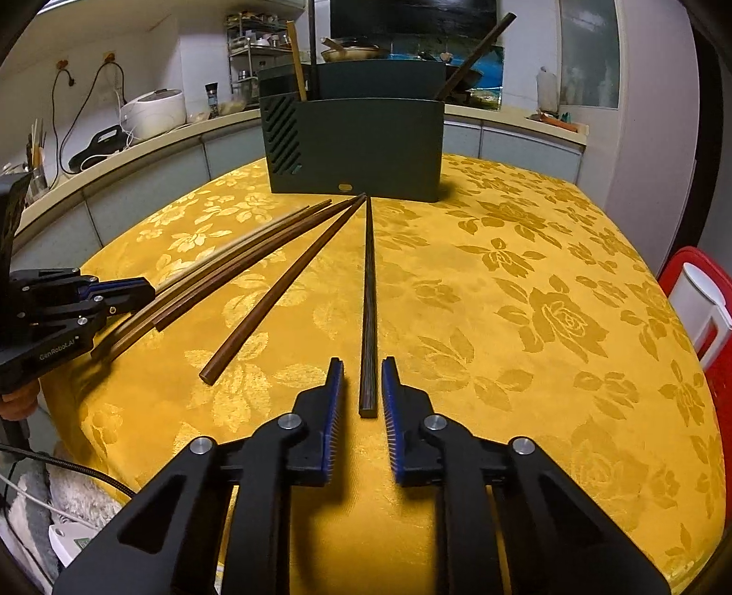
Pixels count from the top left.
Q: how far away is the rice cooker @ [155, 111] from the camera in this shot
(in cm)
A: Approximately 68.9 centimeters
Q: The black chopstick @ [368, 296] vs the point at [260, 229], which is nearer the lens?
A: The black chopstick @ [368, 296]
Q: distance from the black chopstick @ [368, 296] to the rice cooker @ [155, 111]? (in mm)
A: Approximately 1177 millimeters
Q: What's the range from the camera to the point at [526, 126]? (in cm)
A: Approximately 74.3 centimeters
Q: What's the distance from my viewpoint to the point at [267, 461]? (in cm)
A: Approximately 6.0 centimeters
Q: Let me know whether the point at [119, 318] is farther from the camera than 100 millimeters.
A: Yes
